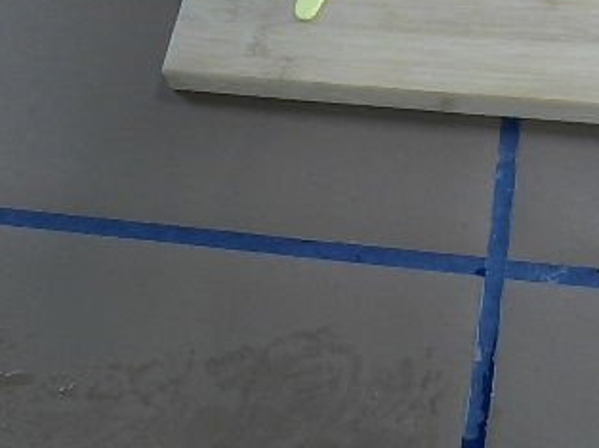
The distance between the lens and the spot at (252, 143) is 477 mm.
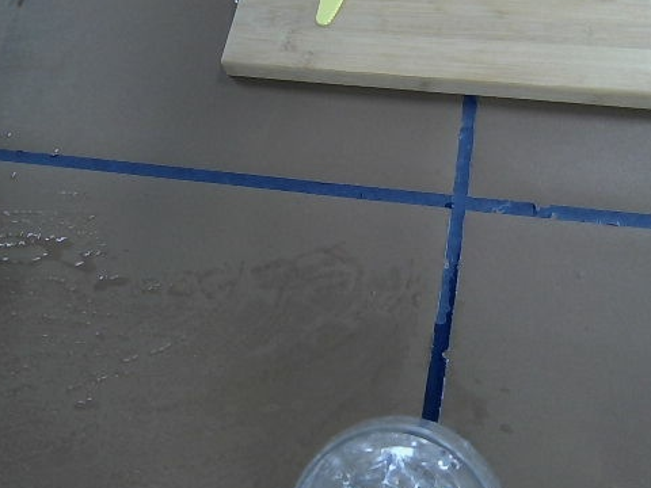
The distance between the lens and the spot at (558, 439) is 360 mm.
